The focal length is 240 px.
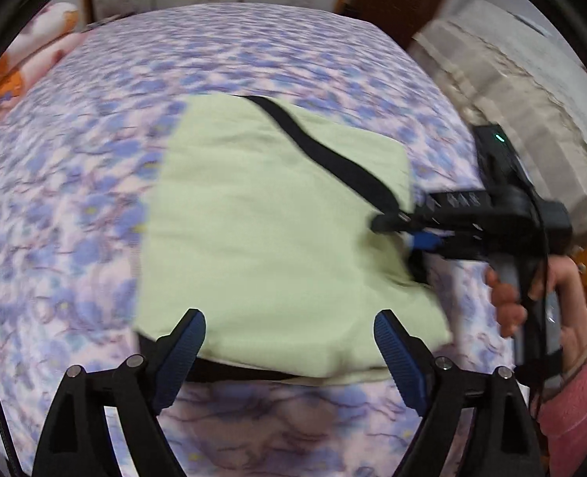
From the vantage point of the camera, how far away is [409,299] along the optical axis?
212mm

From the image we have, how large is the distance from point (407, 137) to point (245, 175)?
319 millimetres

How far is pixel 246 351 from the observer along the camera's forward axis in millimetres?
163

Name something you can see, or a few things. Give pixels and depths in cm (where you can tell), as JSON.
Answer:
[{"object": "cat-print bedspread", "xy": [74, 179]}, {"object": "folded light-green jacket", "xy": [273, 225], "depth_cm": 21.2}]

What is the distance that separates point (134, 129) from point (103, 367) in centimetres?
33.5

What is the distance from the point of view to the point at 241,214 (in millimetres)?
210

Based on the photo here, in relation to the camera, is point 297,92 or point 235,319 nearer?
point 235,319

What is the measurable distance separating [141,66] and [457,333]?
0.781 m

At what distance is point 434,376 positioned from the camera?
6.5 centimetres

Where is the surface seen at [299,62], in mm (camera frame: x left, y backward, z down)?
(-16, -435, -395)

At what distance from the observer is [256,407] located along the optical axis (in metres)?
0.183

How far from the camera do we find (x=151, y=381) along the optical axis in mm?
63

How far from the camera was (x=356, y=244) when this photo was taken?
0.736 ft

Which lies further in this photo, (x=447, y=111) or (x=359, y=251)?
(x=447, y=111)

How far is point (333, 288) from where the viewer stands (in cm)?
20.1

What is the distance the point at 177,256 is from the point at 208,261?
1.10 inches

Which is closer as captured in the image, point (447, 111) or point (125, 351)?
point (125, 351)

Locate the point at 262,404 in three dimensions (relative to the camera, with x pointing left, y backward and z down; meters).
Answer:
(0.028, -0.185, 0.154)
